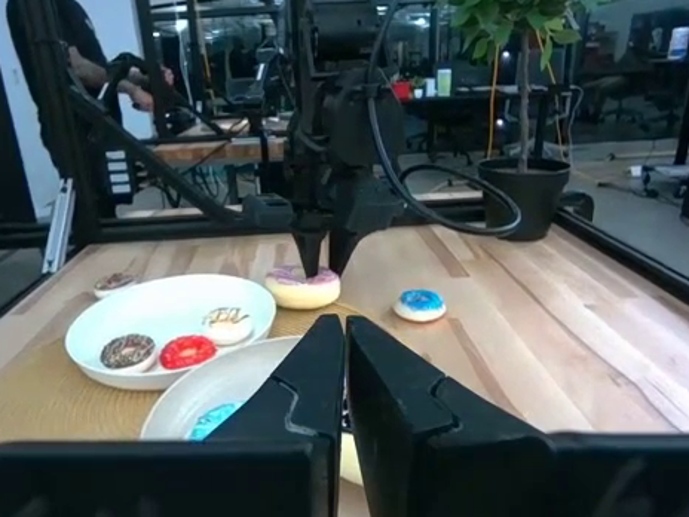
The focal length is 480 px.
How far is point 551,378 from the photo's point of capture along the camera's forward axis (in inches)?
15.49

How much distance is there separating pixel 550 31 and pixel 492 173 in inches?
7.12

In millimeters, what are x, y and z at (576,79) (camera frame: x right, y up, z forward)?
(2021, 1565, 4394)

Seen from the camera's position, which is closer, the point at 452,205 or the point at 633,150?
the point at 452,205

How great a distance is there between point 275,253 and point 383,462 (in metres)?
0.613

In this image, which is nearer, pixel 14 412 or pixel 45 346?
pixel 14 412

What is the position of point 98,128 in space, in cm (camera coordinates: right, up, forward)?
(-37.5, 19.8, 70.7)

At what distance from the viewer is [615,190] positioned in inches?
172.86

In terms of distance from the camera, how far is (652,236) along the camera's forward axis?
326.5cm

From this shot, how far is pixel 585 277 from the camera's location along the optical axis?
1.876ft

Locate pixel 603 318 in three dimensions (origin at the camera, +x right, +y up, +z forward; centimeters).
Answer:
(24.5, -5.7, 47.9)

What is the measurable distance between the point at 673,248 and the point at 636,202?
1.089 m

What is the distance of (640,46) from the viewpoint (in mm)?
4336

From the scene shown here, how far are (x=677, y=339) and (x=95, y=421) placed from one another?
0.485 m

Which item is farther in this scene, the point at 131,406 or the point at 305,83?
the point at 305,83

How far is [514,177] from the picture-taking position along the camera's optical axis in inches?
25.66

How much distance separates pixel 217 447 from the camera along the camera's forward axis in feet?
0.108

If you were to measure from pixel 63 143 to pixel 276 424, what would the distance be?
762mm

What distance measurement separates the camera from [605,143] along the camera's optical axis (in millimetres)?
4642

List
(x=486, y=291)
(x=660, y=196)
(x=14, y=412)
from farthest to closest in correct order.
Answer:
(x=660, y=196)
(x=486, y=291)
(x=14, y=412)

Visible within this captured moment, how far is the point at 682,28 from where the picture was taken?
425.2cm

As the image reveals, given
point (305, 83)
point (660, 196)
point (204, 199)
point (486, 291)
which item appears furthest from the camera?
point (660, 196)

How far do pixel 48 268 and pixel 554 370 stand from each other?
62.8cm
